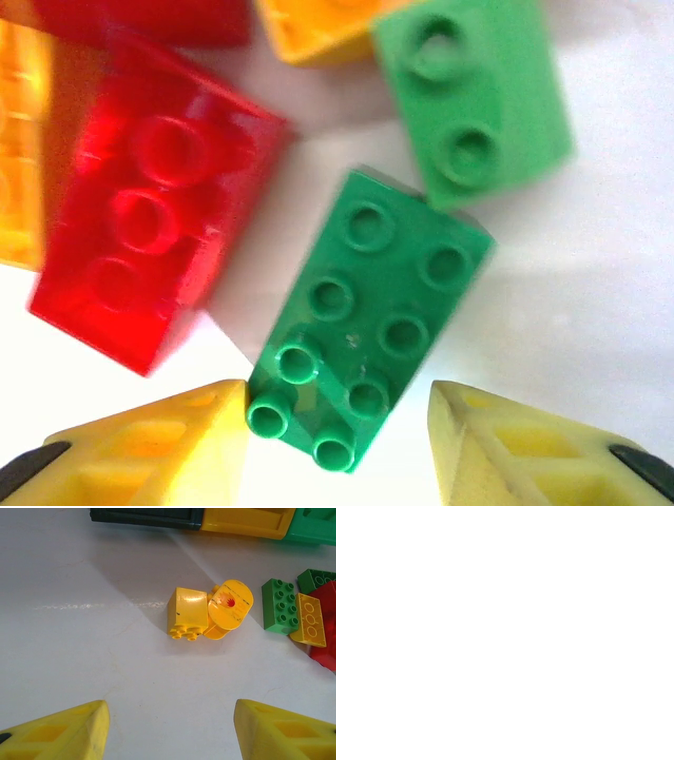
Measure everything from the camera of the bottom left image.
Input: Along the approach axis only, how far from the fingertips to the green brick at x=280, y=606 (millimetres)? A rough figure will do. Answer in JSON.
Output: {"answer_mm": 162}
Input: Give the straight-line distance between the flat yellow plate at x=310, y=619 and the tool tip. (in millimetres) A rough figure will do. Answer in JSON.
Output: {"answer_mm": 233}
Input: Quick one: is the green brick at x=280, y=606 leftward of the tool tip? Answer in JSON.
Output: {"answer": false}
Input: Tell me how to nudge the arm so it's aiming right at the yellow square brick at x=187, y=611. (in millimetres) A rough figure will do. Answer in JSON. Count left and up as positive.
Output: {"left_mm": -15, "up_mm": 8}
